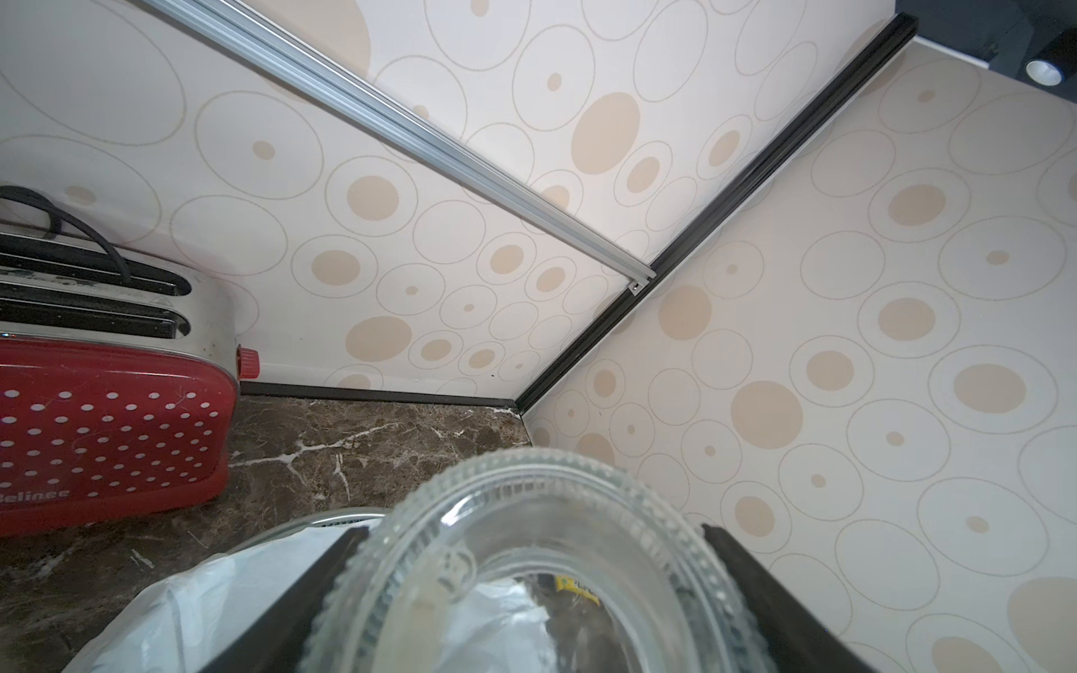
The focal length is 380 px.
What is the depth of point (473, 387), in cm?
86.0
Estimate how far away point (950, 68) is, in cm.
55.6
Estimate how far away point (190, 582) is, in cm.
18.0
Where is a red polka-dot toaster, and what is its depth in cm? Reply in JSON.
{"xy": [125, 365], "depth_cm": 30.2}
